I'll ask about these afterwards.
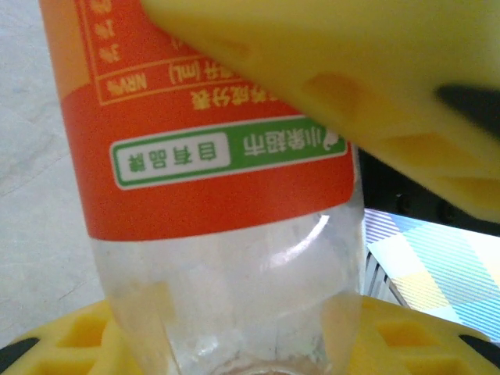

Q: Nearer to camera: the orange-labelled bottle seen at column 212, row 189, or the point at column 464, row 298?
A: the orange-labelled bottle seen at column 212, row 189
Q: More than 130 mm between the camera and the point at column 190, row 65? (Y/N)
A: N
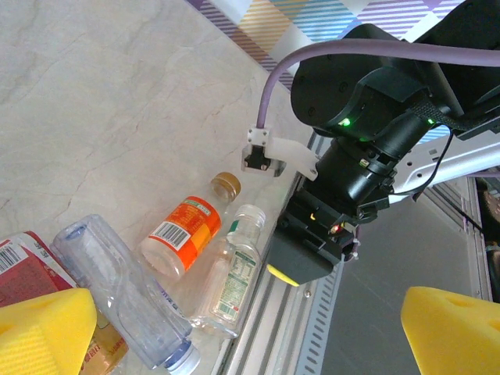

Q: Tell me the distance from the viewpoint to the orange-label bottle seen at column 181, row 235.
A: 323 mm
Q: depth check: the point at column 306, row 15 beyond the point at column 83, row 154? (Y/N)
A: Y
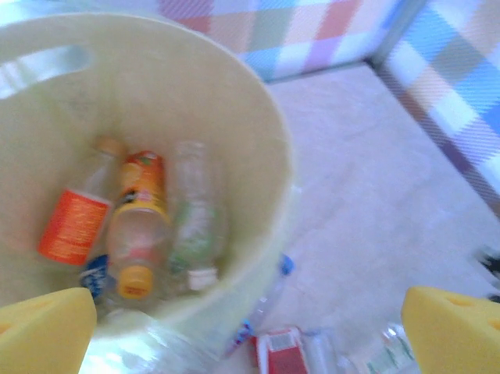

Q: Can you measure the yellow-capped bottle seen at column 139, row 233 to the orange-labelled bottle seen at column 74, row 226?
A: 70 mm
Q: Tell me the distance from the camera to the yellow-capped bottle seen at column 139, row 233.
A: 328 mm
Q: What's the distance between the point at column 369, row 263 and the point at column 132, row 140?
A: 434 mm
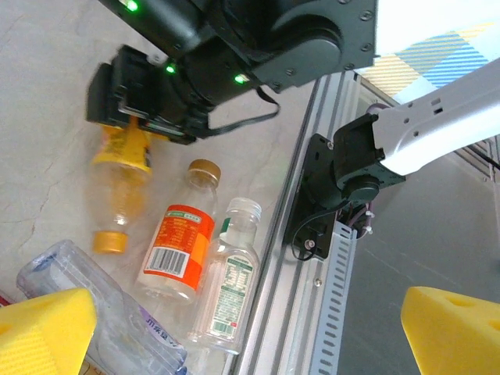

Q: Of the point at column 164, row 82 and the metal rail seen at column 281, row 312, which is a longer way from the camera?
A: the metal rail seen at column 281, row 312
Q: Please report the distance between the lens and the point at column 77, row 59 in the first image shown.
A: 58 mm
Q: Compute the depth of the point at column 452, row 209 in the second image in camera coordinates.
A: 816 mm
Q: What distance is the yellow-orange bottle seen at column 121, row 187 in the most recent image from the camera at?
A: 306 mm
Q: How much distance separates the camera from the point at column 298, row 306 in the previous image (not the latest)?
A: 474 mm
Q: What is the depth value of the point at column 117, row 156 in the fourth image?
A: 292 mm
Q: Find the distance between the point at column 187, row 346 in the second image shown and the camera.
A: 296 mm
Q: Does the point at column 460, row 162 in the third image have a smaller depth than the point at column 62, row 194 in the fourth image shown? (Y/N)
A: N
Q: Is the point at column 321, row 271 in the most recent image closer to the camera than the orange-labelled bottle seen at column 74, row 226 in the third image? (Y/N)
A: N
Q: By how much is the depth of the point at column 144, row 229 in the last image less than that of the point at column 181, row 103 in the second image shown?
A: 137 mm
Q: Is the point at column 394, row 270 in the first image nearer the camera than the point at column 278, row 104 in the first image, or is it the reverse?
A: the point at column 278, row 104 in the first image
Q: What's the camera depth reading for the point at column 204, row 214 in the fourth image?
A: 321 mm
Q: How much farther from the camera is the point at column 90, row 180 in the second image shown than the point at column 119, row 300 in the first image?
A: 294 mm
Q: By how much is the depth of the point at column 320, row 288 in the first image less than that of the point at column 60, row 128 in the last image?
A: 277 mm
